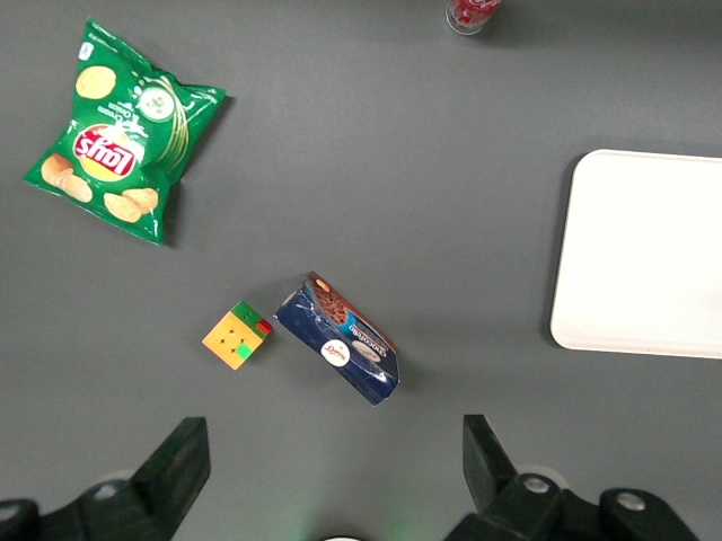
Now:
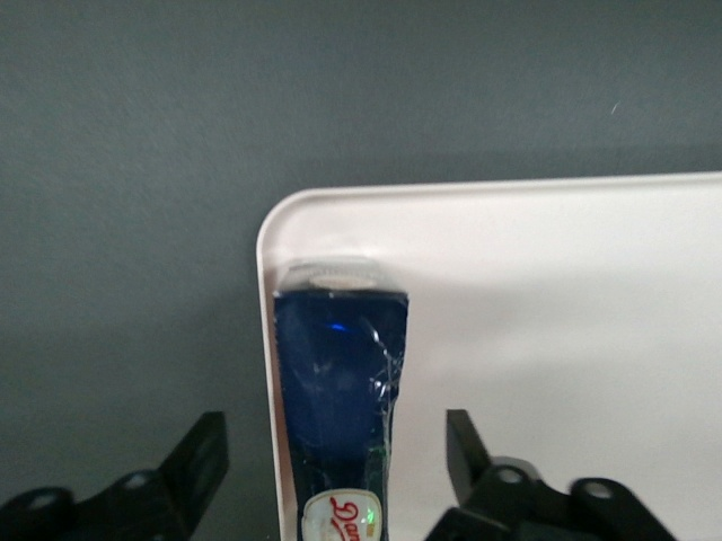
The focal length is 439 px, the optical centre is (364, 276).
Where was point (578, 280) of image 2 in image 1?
out of view
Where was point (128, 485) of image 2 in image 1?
on the gripper
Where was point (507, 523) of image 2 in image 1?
on the gripper
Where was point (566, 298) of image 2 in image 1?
out of view
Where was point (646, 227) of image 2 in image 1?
out of view
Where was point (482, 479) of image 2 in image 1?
on the gripper
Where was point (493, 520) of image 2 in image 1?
on the gripper
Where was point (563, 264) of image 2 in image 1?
out of view
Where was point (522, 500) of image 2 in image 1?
on the gripper
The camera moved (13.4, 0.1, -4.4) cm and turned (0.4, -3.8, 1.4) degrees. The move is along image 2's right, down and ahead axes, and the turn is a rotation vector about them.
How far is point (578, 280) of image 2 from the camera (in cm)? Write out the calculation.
Match in image 1: out of view, so can't triangulate
Estimated depth ~ 18.9 cm
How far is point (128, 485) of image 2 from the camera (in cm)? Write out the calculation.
Match in image 1: it moves with the camera, so can't triangulate
Estimated depth ~ 10.5 cm
